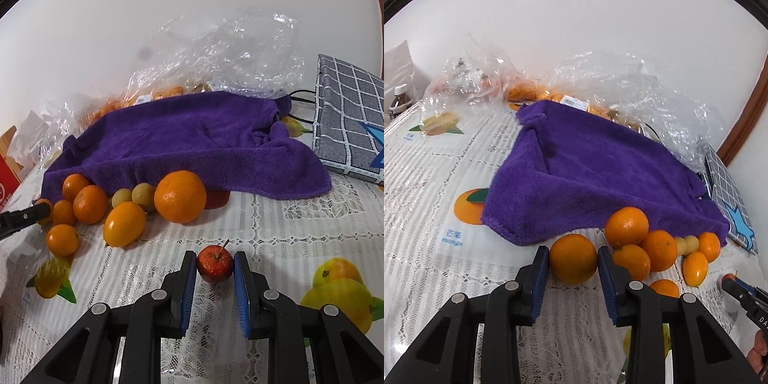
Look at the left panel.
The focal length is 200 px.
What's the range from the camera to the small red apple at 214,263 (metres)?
About 0.107 m.
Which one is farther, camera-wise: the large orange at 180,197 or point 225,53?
Point 225,53.
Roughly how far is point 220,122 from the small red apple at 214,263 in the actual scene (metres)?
About 0.227 m.
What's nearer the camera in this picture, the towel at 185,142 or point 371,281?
Point 371,281.
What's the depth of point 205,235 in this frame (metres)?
About 0.151 m.
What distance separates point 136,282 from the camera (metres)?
About 0.134 m.
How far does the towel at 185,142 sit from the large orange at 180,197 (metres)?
About 0.130 m.
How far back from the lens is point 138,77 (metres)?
About 0.435 m.
